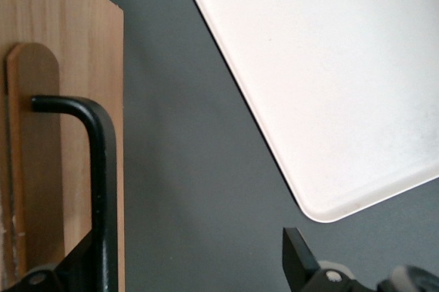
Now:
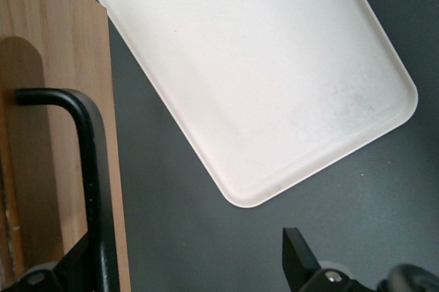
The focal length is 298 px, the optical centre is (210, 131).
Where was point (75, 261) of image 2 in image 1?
on the gripper
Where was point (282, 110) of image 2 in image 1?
[369, 128]
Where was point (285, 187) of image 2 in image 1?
[362, 206]
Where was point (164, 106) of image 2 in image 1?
[250, 114]
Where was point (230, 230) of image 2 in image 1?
hidden
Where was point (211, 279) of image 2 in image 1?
[275, 290]
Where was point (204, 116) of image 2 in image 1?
[290, 128]
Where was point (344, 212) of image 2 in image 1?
[419, 235]
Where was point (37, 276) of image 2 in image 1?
on the gripper
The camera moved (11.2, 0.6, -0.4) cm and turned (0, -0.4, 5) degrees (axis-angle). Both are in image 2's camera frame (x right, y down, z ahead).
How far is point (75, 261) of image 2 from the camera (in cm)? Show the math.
In image 1: it moves with the camera, so can't triangulate
Depth: about 11.3 cm
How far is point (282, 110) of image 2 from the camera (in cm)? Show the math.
In image 1: (369, 128)
Lens distortion: small
Without the rotation = (369, 128) rotated by (0, 0.4, -5) degrees = (371, 114)
Parallax in x = 371 - 282 = 89 px
Pixels from centre = 371 - 210 = 161 px
Depth = (focal length * move right - pixels from centre * move ahead) / parallax = (298 * 11.2 - 161 * (-0.4)) / 89 = (3337.6 - (-64.4)) / 89 = 3402 / 89 = 38.2 cm
